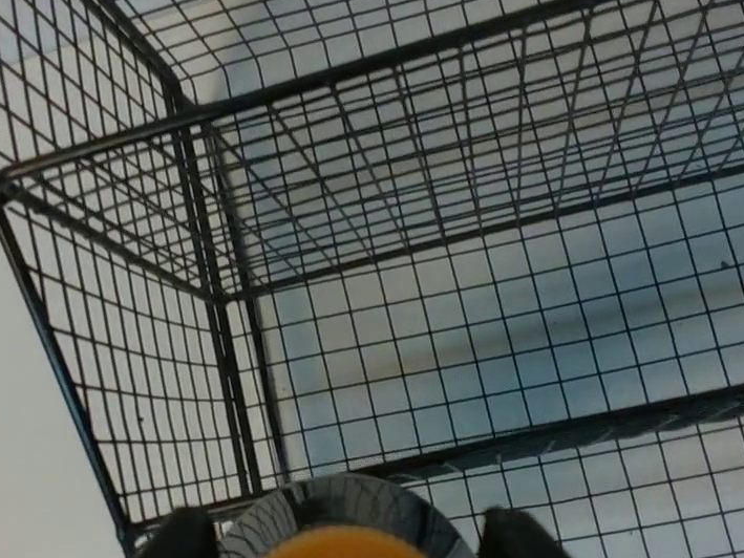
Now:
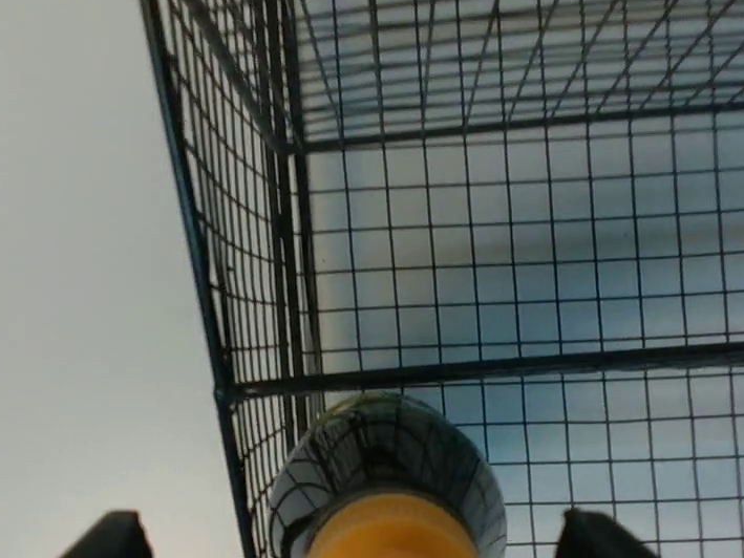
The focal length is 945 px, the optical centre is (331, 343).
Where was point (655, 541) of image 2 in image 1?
out of view
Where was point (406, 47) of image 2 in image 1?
[345, 184]
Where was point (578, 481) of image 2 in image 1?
out of view
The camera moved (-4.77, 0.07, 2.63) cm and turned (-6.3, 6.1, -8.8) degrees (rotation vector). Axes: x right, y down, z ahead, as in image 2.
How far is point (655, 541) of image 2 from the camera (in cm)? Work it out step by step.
Match in image 1: out of view, so can't triangulate
Depth by eye ≈ 34.0 cm
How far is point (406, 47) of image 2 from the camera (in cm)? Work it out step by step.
Match in image 1: (345, 184)
Lens distortion: small
With the camera's turn undone = (345, 184) rotated by (6.3, -6.1, 8.8) degrees = (277, 71)
Shift in x = 277 − 406 = -129 px
Pixels from centre = 277 − 331 = -54 px
Depth = (focal length × move right − pixels from centre × move ahead) ÷ shift = (945 × (-4.77) − (-54) × 2.63) ÷ (-129) = (-4507.65 − (-142.02)) ÷ (-129) = -4365.63 ÷ (-129) = 33.8 cm
